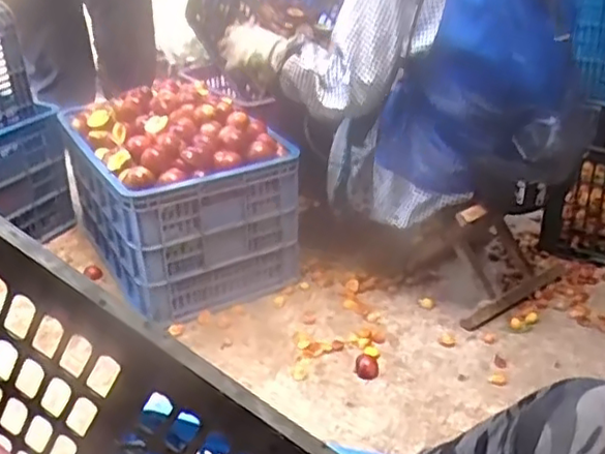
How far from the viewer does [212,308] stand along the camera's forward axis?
1395mm

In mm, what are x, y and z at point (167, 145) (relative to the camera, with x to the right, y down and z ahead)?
(-254, -153, 1260)

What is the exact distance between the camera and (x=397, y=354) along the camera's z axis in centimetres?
131.2

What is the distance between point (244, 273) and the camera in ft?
4.606

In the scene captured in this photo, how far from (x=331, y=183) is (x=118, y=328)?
3.186 ft

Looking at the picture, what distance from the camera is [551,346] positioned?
4.362 feet

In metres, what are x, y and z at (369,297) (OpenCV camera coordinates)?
(0.146, 0.153, 1.470)

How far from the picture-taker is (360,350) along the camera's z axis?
1.311m

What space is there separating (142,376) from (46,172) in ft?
4.227

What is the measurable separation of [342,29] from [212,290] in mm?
576

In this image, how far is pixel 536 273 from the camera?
5.128 feet

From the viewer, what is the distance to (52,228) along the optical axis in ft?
5.731

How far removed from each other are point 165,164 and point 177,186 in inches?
1.81

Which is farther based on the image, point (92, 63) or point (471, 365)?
point (92, 63)

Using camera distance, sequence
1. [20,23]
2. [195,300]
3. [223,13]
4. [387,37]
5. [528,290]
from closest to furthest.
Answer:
1. [387,37]
2. [195,300]
3. [528,290]
4. [223,13]
5. [20,23]

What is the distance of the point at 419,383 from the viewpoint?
48.77 inches

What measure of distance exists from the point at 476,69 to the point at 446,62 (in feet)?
0.164

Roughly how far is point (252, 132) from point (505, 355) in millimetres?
656

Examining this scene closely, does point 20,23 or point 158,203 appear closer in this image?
point 158,203

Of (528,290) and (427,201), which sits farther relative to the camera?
(528,290)

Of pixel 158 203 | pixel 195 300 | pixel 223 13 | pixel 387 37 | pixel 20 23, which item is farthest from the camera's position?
pixel 20 23

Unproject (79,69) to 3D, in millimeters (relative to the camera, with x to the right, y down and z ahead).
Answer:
(-657, -462, 1971)

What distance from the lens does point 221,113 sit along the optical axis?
53.90 inches
